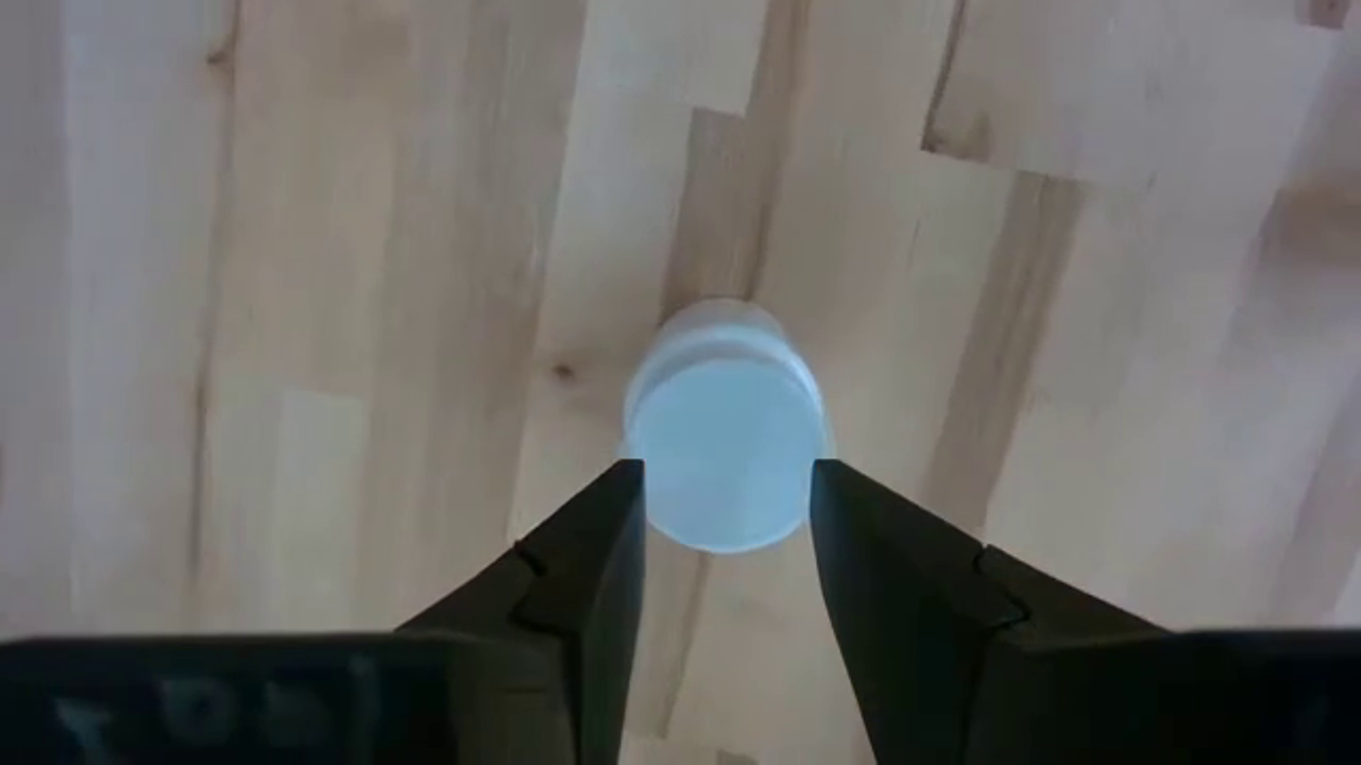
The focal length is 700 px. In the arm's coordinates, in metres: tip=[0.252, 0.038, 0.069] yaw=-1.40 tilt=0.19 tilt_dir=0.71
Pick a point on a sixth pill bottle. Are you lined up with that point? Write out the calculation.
Sixth pill bottle: pixel (724, 426)
Spot straight below the gripper: (742, 481)
Gap right in the image ≈ -0.003 m
Gap up in the image ≈ 0.010 m
Image right, in the arm's axes = (cos(yaw), sin(yaw)) = (cos(-1.40), sin(-1.40)) = (0.170, -0.985)
Image up, in the arm's axes = (-sin(yaw), cos(yaw)) = (0.985, 0.170)
Move = gap right × image right + gap up × image up = -0.003 × (0.170, -0.985) + 0.010 × (0.985, 0.170) = (0.009, 0.005) m
Goal = tip + move = (0.252, 0.038) + (0.009, 0.005) = (0.261, 0.043) m
Distance to move = √(0.009² + 0.005²) = 0.010 m
Lined up (within 0.02 m)? 0.010 < 0.02, so yes
